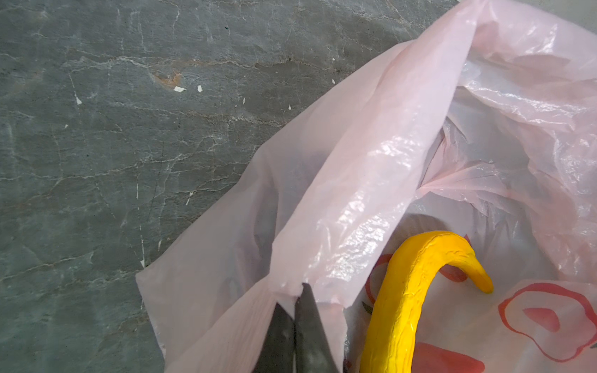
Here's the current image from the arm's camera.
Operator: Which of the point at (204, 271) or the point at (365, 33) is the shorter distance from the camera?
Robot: The nearer one is the point at (204, 271).
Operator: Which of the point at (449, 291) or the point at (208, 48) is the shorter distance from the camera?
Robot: The nearer one is the point at (208, 48).
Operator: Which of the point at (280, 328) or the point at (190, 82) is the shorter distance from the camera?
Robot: The nearer one is the point at (280, 328).
